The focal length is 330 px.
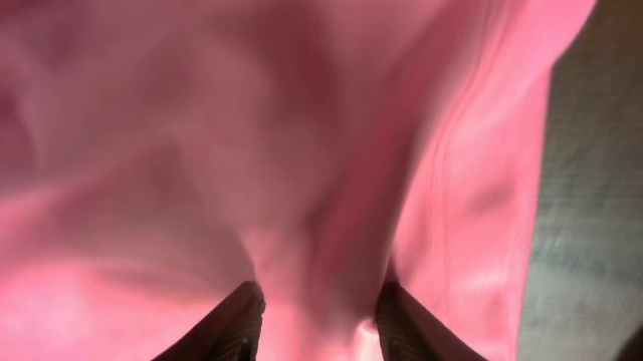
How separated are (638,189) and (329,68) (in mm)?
77

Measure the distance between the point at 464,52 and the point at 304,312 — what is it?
82mm

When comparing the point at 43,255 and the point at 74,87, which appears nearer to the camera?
the point at 74,87

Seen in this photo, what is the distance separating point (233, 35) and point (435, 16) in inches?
1.70

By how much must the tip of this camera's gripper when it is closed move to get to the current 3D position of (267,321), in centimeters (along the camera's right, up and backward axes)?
(-1.6, -1.0, -0.8)

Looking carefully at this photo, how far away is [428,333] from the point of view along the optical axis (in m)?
0.06

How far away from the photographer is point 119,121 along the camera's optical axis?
0.08m

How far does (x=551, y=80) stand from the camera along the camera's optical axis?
6.9cm

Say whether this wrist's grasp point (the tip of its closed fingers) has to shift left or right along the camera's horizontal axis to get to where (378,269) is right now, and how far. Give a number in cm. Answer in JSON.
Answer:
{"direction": "right", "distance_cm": 1.7}

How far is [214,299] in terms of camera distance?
0.333 ft

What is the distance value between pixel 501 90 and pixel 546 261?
4.9 centimetres

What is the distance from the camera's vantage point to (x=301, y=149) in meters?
0.08

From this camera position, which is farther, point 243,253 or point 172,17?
point 243,253

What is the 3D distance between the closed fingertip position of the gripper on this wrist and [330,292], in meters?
0.004

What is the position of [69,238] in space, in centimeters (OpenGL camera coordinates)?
(-7.6, -1.8, -9.9)

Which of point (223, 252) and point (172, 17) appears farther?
point (223, 252)

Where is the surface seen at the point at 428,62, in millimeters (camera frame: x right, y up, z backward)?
(24, 25, -70)

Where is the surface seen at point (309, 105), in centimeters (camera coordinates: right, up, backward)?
(-0.2, 1.7, -7.7)

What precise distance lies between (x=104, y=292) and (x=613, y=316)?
153 mm

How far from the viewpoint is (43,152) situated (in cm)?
8.9

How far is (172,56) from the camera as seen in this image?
75 millimetres

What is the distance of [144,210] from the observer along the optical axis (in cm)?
9.3

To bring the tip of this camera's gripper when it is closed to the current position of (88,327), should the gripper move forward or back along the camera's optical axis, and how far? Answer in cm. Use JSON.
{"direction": "forward", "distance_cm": 1.8}

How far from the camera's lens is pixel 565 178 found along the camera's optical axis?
0.08 metres

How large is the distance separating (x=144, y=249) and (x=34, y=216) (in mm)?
34
